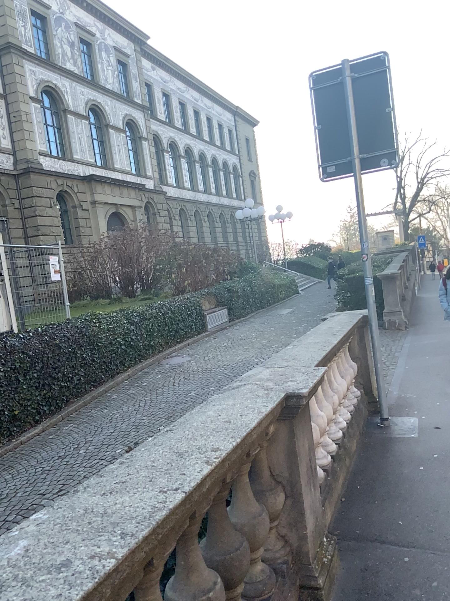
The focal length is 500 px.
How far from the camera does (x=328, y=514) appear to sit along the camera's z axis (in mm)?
2969

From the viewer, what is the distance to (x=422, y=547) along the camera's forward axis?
2.73 meters

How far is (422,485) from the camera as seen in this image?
3.43m

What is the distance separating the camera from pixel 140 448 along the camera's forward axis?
153 centimetres

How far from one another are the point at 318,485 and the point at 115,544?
220cm

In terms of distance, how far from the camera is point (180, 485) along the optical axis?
1257 mm

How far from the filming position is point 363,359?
489cm

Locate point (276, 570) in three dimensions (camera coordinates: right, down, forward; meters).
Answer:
(0.23, 1.22, 2.19)

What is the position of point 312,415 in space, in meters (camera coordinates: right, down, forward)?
(0.47, 0.66, 2.69)

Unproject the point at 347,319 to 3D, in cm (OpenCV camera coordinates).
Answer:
(105, 22, 423)

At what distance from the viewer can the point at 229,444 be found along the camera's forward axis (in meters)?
1.56

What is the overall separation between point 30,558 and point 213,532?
0.94m

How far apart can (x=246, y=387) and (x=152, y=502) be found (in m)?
1.09

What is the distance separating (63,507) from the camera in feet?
3.85

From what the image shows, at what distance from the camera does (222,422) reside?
177cm

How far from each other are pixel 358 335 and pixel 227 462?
336cm
